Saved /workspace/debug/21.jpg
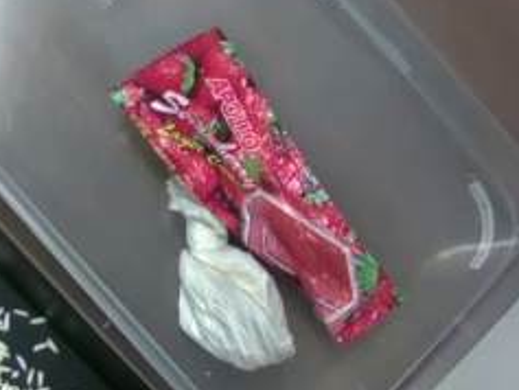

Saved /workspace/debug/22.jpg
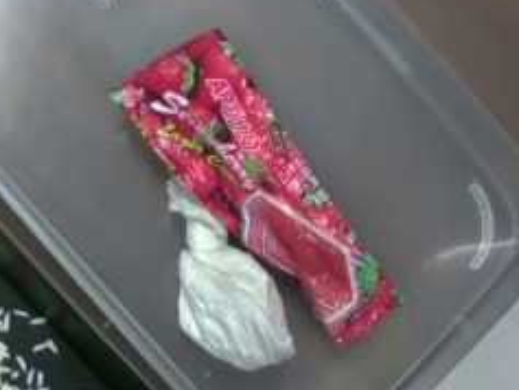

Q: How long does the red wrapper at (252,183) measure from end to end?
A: roughly 5.3 inches
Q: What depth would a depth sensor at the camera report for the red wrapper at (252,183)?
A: roughly 10.9 inches
